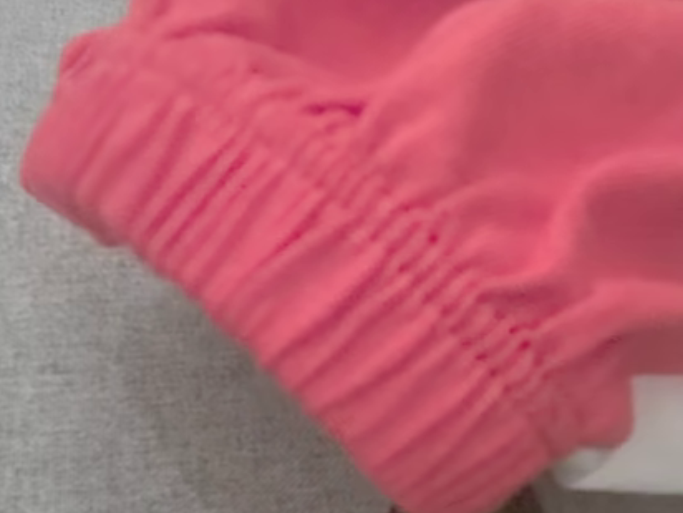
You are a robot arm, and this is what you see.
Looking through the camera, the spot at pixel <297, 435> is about fourteen centimetres away.
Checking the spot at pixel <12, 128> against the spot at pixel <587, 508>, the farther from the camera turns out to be the spot at pixel <12, 128>.
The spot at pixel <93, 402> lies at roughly fourteen centimetres from the camera.
